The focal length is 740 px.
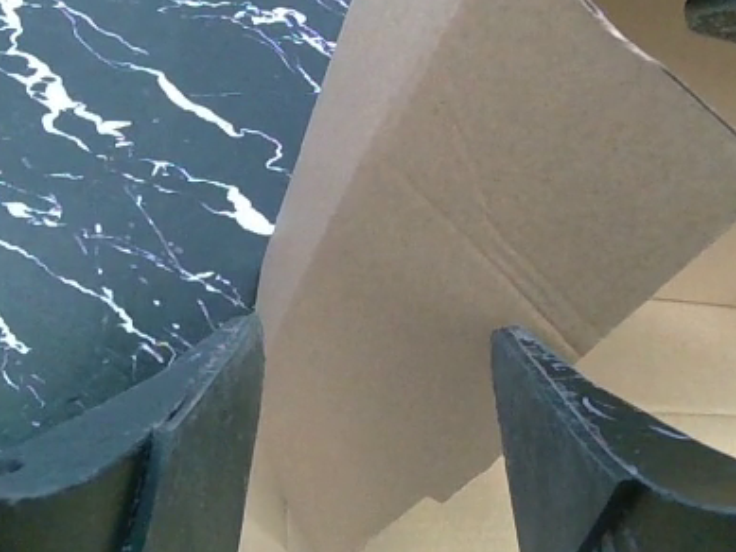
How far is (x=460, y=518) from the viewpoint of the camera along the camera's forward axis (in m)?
0.245

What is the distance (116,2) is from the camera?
0.356 meters

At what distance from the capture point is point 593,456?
83mm

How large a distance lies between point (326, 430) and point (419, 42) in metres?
0.110

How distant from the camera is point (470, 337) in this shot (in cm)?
15.4

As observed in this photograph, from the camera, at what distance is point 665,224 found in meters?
0.116

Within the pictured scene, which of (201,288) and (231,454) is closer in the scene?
(231,454)

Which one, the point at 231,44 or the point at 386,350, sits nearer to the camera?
the point at 386,350

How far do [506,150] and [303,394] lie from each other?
4.09 inches

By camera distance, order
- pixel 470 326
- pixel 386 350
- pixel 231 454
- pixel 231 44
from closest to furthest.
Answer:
1. pixel 231 454
2. pixel 470 326
3. pixel 386 350
4. pixel 231 44

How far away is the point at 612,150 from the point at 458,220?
0.118ft

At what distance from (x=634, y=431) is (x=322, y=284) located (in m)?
0.106

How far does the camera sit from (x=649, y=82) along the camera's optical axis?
0.107 metres

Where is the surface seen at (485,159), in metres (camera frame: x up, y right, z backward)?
(0.021, 0.021, -0.134)

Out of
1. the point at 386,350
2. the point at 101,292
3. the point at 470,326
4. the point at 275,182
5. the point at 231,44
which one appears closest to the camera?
the point at 470,326

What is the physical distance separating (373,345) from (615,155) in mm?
79

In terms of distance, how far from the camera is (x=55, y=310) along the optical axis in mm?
248

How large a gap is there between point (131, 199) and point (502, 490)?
175 millimetres

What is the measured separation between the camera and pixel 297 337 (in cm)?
20.1

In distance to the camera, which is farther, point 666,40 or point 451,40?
point 666,40

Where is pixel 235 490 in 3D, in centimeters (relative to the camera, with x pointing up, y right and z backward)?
(-3.3, -2.0, -11.5)

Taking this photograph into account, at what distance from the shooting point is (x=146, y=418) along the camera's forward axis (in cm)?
8.7

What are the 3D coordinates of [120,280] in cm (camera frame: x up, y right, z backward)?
(-0.2, -8.7, -26.3)
